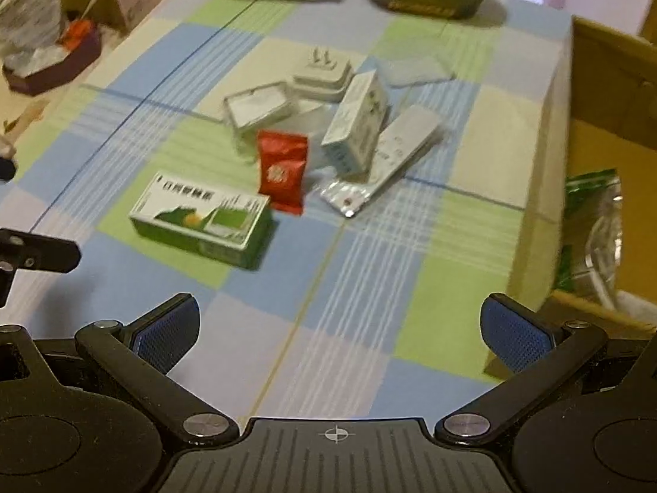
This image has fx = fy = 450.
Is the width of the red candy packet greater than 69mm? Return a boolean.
false
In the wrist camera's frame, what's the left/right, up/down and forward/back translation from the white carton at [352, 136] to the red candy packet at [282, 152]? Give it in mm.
61 left; 12 down; 16 forward
